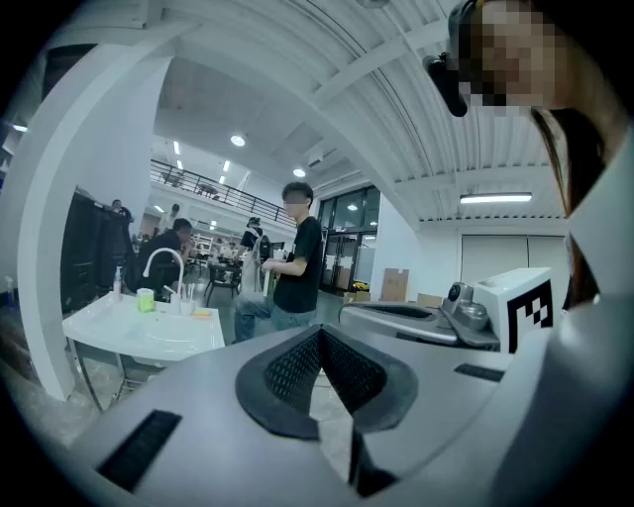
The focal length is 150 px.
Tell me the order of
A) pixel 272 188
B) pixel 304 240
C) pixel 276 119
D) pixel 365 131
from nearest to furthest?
pixel 304 240, pixel 365 131, pixel 276 119, pixel 272 188

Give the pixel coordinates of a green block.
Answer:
(147, 299)

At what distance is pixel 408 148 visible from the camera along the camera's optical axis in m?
1.54

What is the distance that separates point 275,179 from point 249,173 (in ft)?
4.11

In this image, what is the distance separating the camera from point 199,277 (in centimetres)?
346.6

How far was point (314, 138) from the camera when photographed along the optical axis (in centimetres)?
434.9

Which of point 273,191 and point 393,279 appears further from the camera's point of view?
point 273,191

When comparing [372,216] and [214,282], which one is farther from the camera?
[372,216]

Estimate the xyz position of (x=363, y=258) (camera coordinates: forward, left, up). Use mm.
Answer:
(5139, -1584, -268)

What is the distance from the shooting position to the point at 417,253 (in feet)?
11.73

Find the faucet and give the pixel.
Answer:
[181, 264]

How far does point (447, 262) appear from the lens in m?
3.02

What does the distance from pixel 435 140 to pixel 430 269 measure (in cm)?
307.3

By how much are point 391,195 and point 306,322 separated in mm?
2508

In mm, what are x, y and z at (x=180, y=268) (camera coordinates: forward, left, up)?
(650, 757, -97)

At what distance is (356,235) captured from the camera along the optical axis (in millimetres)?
5532

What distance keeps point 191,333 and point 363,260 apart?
508.6 cm

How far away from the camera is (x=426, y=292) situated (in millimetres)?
3217

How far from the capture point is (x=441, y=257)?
3141 mm
